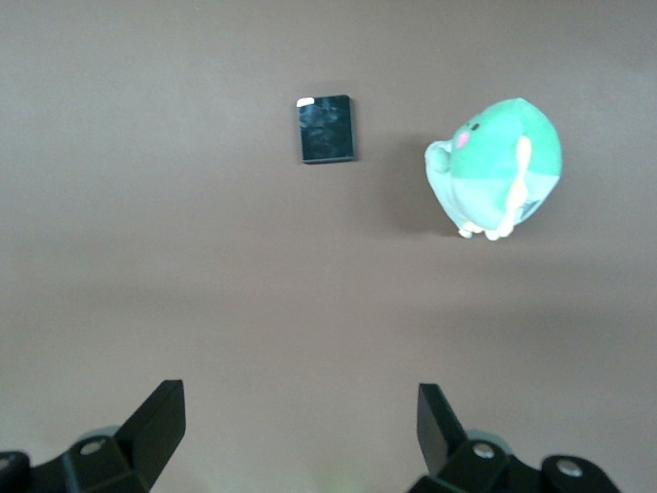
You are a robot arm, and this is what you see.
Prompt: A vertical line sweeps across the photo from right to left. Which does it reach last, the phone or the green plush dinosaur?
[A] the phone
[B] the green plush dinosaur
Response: [A] the phone

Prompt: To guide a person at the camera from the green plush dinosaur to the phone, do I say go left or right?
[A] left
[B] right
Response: [A] left

